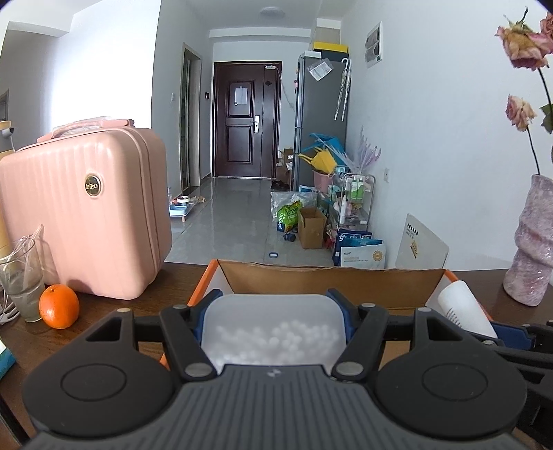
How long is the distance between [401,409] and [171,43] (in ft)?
10.560

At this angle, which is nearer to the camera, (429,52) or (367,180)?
(429,52)

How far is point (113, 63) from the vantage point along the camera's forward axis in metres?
1.836

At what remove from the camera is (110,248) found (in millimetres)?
272

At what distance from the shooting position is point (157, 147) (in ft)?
1.069

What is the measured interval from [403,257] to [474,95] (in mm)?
904

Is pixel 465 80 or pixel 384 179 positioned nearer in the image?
pixel 465 80

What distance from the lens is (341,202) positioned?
5.971ft

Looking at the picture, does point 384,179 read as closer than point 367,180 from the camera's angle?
Yes

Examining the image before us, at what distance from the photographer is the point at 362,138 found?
6.778 ft

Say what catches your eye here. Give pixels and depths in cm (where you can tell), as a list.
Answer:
- glass [20, 277]
- pink suitcase [87, 210]: 25.0 cm
- translucent plastic box [273, 329]: 10.3 cm
- open cardboard box [331, 280]: 32.1 cm
- dark wooden table [30, 342]

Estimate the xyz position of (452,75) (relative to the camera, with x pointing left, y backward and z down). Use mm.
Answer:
(-762, -765, -667)

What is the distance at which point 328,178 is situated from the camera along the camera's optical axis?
2.268 meters

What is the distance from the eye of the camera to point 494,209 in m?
0.633

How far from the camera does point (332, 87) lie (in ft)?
7.905

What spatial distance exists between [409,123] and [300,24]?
3.131m

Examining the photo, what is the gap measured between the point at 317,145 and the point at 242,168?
88.50 inches

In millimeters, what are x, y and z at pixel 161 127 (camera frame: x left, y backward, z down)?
(1209, -2406, -1087)
